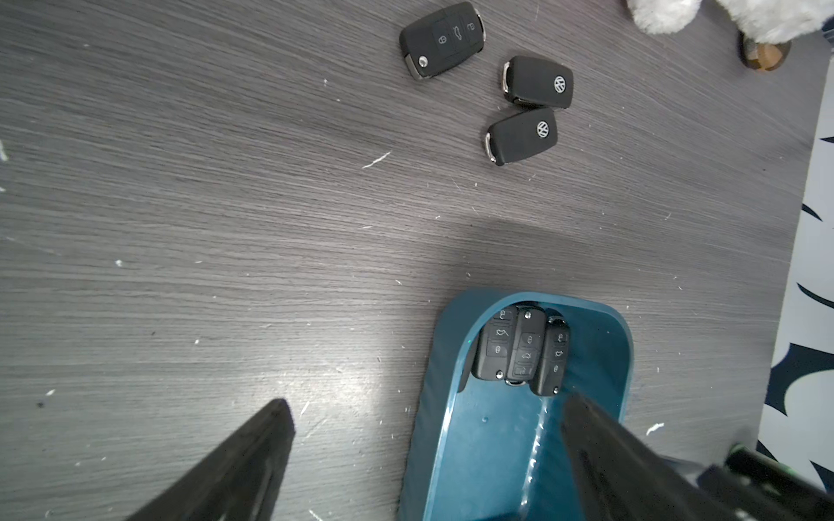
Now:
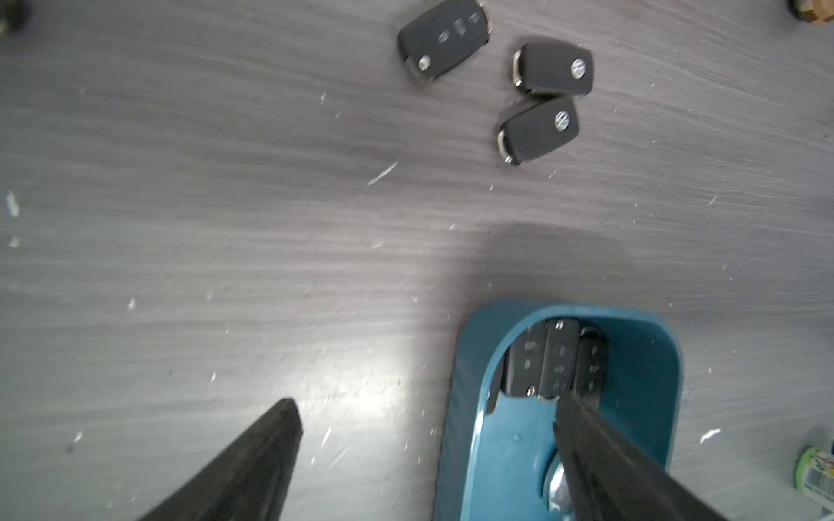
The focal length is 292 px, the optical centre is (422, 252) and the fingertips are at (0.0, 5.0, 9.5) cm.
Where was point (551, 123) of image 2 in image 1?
[533, 131]
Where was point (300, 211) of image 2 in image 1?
[296, 187]
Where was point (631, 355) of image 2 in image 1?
[590, 347]
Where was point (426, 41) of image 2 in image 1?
[426, 42]
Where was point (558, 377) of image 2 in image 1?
[525, 363]
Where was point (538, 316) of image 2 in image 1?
[511, 300]
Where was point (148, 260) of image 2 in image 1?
[140, 219]
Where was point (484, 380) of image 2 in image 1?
[458, 361]
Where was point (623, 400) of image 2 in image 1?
[581, 387]
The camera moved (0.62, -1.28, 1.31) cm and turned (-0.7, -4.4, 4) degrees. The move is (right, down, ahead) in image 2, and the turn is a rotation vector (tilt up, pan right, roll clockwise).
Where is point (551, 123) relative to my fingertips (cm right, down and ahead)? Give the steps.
In image 1: (533, 131)
Lens distortion: small
Corrected for the turn = (533, 131) rotated by (0.7, 4.4, -4) degrees = (551, 114)
Shift in y = 114 - 123 = -9 px, too small to triangulate
Depth by eye ~ 21.6 cm
Right of the camera ~ 9.5 cm
Down from the camera ~ -8.9 cm
From the fingertips = (right, down, depth) - fingertips = (9.5, -8.9, 21.6) - (0.0, 5.0, 9.5) = (9.5, -13.9, 12.1) cm
Is that point where the fingertips would close? no
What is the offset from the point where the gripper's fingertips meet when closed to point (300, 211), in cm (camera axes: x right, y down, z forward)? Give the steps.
In image 1: (296, 187)
Lens distortion: small, but non-square pixels can throw off triangulation
Depth by eye ~ 18.4 cm
Right of the camera ~ -7.7 cm
Down from the camera ~ -2.4 cm
From the fingertips = (right, down, depth) - fingertips = (-7.7, -2.4, 18.4) - (0.0, 5.0, 9.5) = (-7.7, -7.4, 8.9) cm
Is that point where the fingertips would close? no
